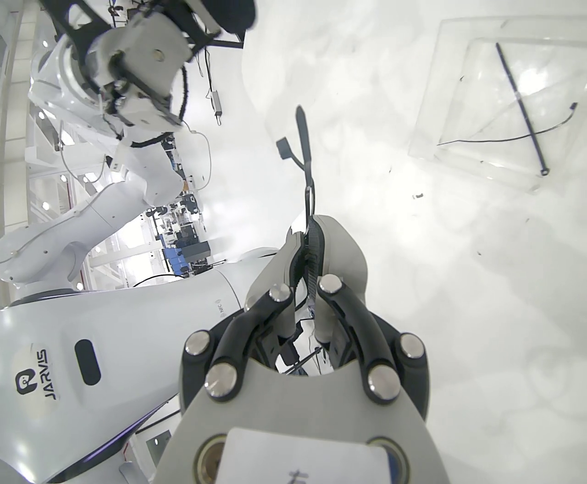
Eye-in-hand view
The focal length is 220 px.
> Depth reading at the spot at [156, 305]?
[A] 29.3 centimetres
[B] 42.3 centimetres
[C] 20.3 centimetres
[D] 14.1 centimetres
B
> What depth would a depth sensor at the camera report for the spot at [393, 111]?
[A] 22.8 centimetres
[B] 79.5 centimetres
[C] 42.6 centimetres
A
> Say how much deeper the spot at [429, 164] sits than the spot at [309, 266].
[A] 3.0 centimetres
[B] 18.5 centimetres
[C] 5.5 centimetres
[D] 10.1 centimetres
D
